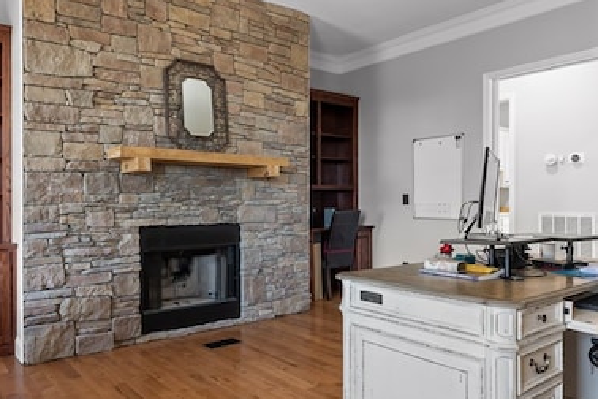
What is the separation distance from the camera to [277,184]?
4535 mm

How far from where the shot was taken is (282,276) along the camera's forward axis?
4.54 meters

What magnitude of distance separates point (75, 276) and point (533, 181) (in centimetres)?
538

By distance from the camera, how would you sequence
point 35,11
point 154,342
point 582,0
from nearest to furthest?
point 35,11 < point 154,342 < point 582,0

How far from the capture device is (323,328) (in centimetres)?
413

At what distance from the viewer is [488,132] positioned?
4.94 m

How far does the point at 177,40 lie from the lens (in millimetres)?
3809

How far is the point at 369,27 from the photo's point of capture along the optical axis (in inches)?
207

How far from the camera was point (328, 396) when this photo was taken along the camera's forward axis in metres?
2.71

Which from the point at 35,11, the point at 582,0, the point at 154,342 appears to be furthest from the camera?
the point at 582,0

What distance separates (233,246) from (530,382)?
9.30ft

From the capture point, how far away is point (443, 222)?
5273 millimetres

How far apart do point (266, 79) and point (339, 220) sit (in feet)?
5.53

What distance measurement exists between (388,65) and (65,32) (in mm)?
3838

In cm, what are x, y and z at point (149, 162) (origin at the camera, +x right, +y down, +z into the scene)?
(-110, -27, 330)

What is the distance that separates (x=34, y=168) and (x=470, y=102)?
420 cm

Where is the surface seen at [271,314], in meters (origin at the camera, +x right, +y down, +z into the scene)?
(-0.28, 1.08, 4.42)

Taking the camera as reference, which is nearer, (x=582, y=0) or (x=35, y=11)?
(x=35, y=11)

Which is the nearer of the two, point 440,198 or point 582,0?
point 582,0

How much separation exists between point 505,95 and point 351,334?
5.24 m

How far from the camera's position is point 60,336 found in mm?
3130

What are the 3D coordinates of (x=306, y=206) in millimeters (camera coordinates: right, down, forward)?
(48, 72, 4765)

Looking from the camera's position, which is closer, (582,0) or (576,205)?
(582,0)
